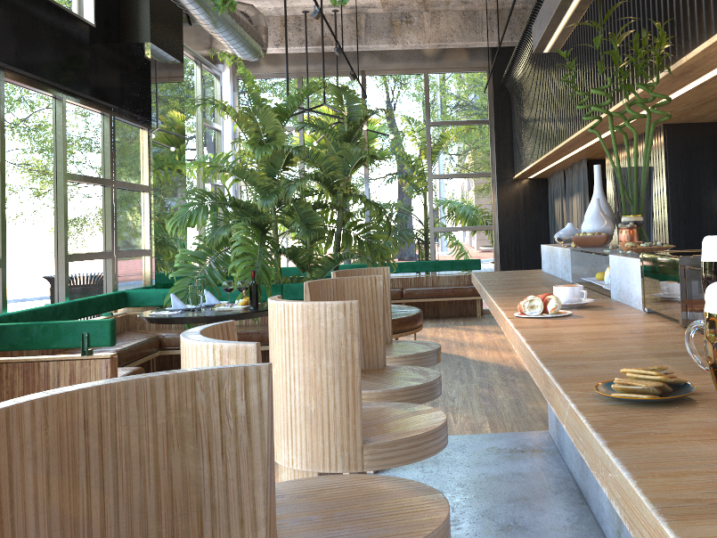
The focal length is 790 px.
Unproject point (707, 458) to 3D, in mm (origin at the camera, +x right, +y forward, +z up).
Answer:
(377, 836, -206)

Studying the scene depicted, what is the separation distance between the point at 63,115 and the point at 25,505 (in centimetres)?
658

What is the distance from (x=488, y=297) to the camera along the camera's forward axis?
3.04 meters

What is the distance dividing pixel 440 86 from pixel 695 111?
7.29 m

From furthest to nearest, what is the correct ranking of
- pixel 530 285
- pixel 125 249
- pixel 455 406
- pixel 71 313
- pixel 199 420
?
pixel 125 249
pixel 71 313
pixel 455 406
pixel 530 285
pixel 199 420

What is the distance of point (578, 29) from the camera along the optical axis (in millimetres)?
6006

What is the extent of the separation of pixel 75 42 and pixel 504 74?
234 inches

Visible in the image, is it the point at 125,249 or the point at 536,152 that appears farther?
the point at 536,152

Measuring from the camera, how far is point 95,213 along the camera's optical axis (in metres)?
7.87

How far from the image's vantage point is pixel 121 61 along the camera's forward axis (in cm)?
805

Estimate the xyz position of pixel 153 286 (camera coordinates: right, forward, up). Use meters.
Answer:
(-1.97, 8.13, -0.15)

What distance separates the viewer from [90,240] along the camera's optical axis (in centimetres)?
776

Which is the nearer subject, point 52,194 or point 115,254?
point 52,194

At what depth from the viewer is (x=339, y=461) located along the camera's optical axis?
7.59 ft

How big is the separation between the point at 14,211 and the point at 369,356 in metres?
4.02

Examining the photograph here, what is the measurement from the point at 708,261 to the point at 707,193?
4.71 metres

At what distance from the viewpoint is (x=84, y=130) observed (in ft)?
25.0

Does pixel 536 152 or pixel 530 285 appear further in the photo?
pixel 536 152

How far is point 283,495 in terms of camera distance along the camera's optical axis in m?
1.91

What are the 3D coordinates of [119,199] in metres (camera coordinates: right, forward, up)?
(-2.31, 8.13, 0.69)

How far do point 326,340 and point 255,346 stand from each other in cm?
82

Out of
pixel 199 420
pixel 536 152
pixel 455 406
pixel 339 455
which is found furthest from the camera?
pixel 536 152

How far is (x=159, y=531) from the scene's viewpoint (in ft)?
3.91
